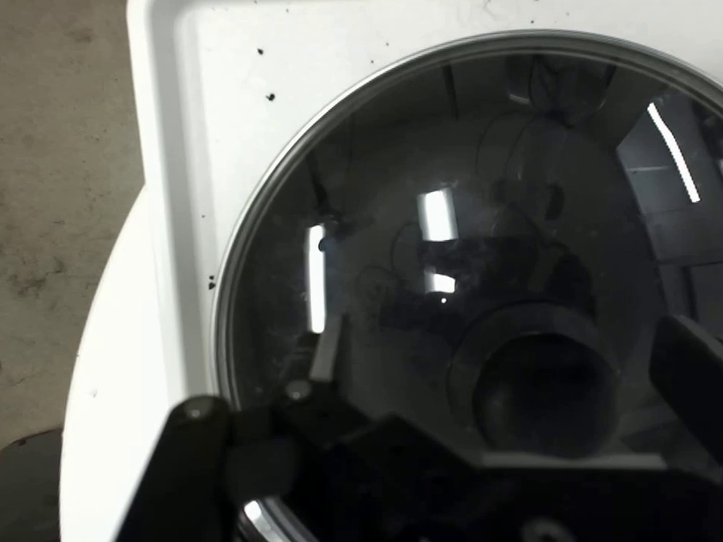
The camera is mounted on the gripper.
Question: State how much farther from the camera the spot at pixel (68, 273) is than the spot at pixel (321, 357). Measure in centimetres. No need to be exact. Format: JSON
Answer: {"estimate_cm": 102}

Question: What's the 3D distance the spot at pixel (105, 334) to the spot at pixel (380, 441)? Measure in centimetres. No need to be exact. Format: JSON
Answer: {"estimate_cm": 32}

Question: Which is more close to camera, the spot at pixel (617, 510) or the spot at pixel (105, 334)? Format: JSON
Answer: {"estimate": "spot at pixel (617, 510)"}

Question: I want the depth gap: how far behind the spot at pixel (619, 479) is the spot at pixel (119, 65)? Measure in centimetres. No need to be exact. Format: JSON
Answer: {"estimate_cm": 98}

